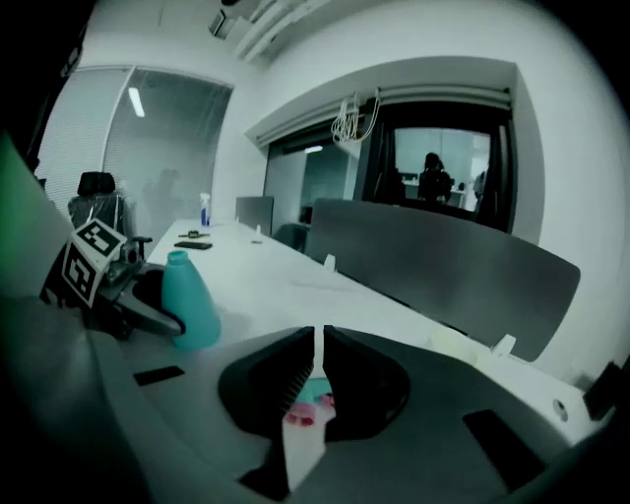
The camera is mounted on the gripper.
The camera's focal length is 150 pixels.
the surface at (295,193) depth beyond the surface at (427,236)	116.5 cm
the surface at (338,300) depth	35.5 cm
the surface at (271,271) depth estimate	45.5 cm
the surface at (405,337) z distance from camera	25.2 cm
distance between the surface at (306,146) and the surface at (338,300)	148.2 cm
viewer distance to the surface at (238,199)	123.1 cm
the surface at (306,146) camera distance	125.9 cm
